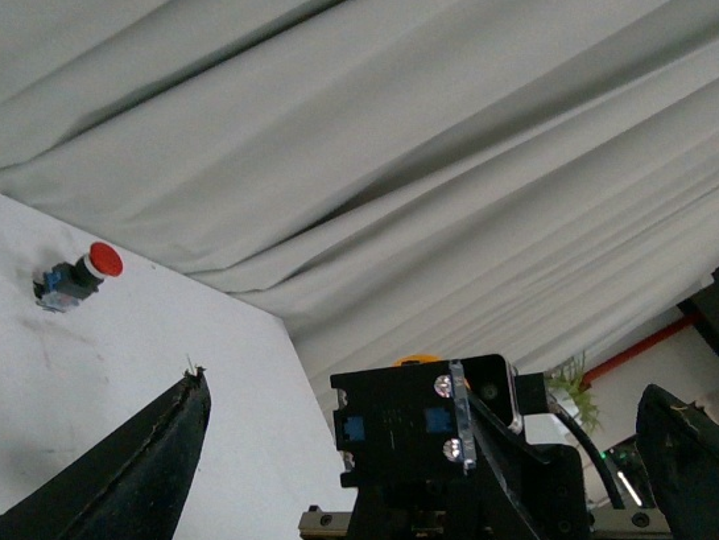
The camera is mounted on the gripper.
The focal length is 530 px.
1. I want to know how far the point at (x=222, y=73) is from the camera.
48.4 centimetres
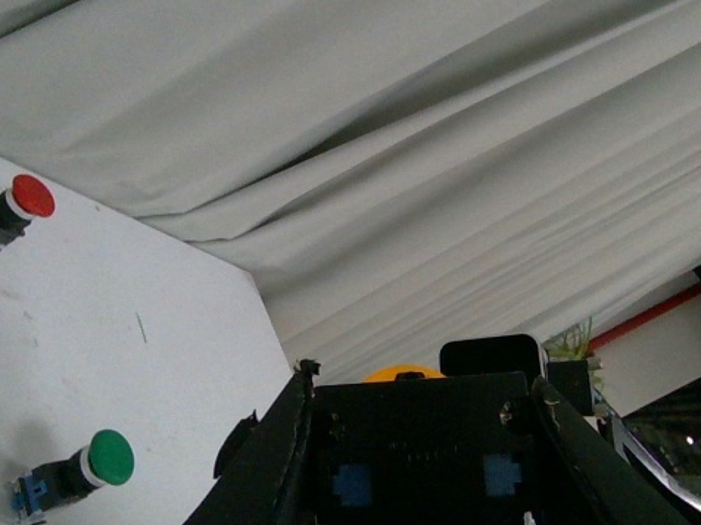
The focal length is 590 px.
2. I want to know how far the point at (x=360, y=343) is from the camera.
128.7 centimetres
